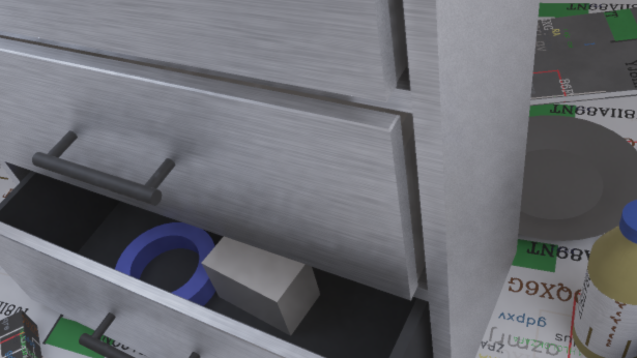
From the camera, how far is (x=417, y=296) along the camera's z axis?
1.407 feet

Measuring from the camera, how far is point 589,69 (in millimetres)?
780

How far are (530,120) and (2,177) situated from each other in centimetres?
69.0

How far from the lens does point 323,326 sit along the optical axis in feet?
1.96

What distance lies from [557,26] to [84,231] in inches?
25.25

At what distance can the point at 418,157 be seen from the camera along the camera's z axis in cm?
32.6

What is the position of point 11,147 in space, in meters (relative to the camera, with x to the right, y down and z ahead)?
(-0.273, -0.028, 0.547)

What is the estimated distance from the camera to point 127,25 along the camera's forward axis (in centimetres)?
33.6

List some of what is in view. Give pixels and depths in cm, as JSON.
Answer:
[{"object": "block", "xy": [262, 282], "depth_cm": 57.0}, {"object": "box", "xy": [9, 352], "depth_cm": 61.4}, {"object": "bottle", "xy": [626, 286], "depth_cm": 46.7}, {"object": "book", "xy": [608, 57], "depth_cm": 78.9}]

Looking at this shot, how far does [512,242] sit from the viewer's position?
1.962 feet

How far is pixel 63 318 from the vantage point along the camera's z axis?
675 millimetres

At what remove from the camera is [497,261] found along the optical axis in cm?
55.0

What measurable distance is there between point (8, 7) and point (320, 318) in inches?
14.99

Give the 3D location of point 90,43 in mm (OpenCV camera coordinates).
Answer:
(-134, -80, 366)

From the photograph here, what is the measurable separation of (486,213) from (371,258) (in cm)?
10.4
